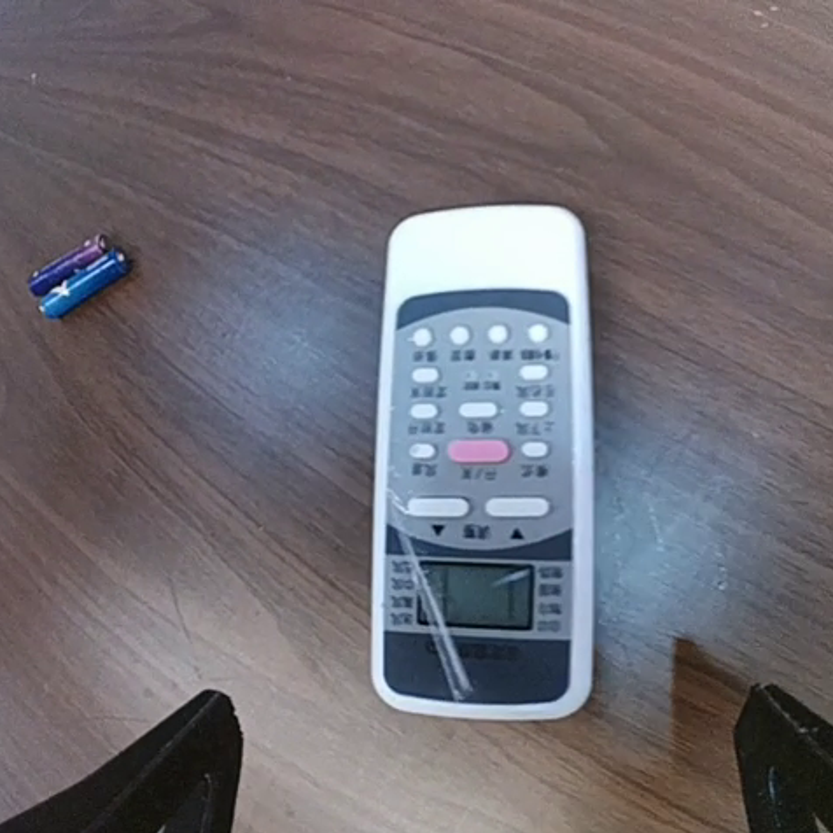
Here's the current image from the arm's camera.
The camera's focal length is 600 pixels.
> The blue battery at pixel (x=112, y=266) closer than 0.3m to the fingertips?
yes
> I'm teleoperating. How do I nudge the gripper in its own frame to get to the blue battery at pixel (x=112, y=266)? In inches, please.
In the end effector's own frame, reaching the blue battery at pixel (x=112, y=266) takes a move of 5.4in to the left, 2.5in up and 5.1in forward.
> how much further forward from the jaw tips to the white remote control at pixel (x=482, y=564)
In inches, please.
Ignoring sideways offset, the white remote control at pixel (x=482, y=564) is ahead of the fingertips along the gripper's pointing direction by 1.9in.
